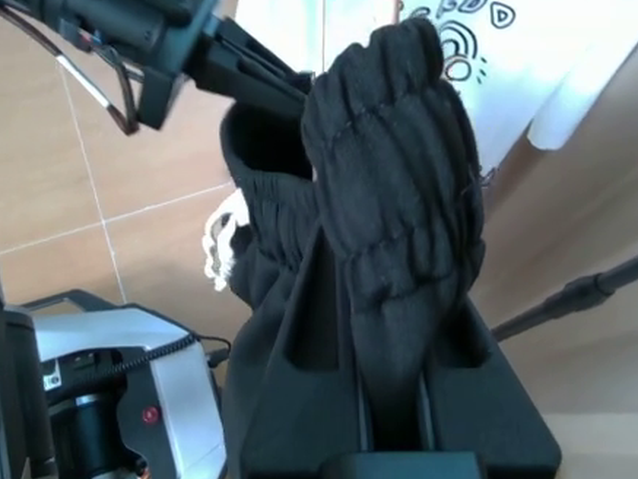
- If I'm looking through this camera, how far away is the spot at pixel (612, 378)? Use a full sentence.
- The distance from the camera to the spot at pixel (612, 378) comes out to 85.1 centimeters.
- If I'm looking through this camera, how far away is the spot at pixel (197, 301)? Use a full sentence.
- The camera is separated from the spot at pixel (197, 301) by 128.3 centimeters.
- Camera-to-spot at pixel (513, 132) range? Use a full sentence.
- The spot at pixel (513, 132) appears at a camera distance of 70.6 centimeters.
- Let me know how far beyond the spot at pixel (540, 67) the spot at pixel (227, 301) sits along the viewing direction. Use a full sentence.
- From the viewpoint, the spot at pixel (227, 301) is farther than the spot at pixel (540, 67) by approximately 66.8 centimeters.
